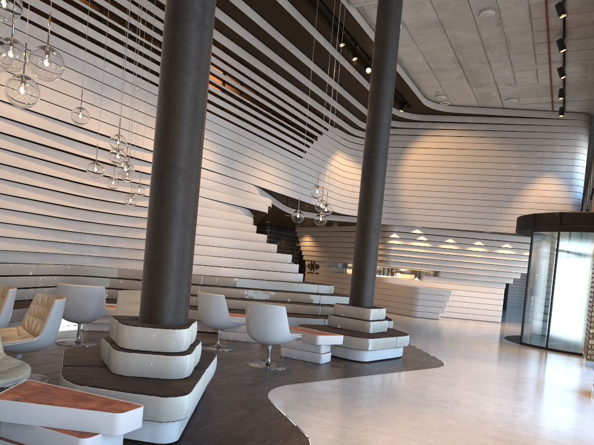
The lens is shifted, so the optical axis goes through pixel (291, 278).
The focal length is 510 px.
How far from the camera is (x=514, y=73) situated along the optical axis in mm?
11879

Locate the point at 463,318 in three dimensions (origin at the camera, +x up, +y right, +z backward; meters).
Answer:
(-1.32, 5.49, -16.32)

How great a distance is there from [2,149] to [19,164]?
0.85 feet

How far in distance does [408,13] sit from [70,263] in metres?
7.59

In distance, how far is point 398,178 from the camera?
1538 cm

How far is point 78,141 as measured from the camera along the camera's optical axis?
724 cm

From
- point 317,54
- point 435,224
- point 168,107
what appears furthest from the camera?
point 435,224

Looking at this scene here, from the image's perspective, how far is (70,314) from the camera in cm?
626

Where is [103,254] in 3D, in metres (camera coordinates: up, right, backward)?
(0.39, -3.14, -8.57)

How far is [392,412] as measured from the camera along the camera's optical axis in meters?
4.63

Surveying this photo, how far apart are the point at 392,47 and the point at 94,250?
18.6 feet

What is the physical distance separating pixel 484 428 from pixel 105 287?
6512 millimetres

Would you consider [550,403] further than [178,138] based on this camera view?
Yes

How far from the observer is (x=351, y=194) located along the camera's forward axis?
15.5 meters

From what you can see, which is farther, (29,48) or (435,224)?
(435,224)

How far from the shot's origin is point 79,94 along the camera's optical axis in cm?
704

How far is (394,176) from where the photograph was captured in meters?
15.4

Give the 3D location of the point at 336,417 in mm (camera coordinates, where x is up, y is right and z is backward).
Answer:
(-1177, 385, -4305)

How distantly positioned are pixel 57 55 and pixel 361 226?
5.65 m

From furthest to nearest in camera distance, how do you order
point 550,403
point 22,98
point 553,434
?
point 550,403, point 553,434, point 22,98

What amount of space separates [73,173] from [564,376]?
7.68 m

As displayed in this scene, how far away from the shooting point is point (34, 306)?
482cm

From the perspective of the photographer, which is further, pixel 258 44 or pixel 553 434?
pixel 258 44
